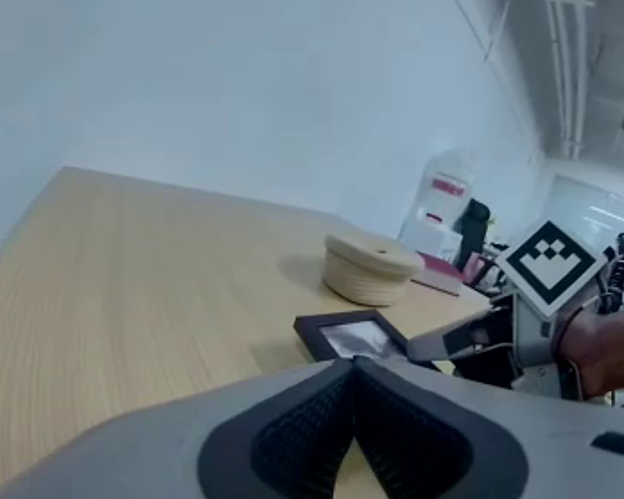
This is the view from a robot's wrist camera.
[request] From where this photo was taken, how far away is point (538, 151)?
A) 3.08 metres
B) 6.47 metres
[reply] A
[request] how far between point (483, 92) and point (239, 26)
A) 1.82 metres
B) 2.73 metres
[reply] A
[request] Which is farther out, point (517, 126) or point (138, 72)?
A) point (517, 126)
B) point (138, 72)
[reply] A
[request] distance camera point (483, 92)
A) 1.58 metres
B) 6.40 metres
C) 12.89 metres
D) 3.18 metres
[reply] A
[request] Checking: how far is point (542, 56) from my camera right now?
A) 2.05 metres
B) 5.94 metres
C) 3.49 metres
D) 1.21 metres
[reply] A
